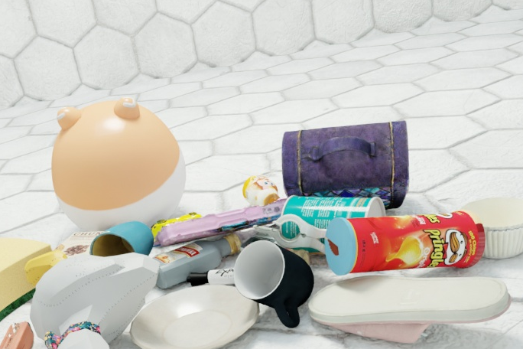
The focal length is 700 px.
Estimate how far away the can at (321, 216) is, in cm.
113.8
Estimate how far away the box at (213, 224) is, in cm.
124.6
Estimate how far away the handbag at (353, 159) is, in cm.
121.1
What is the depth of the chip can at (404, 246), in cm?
100.2
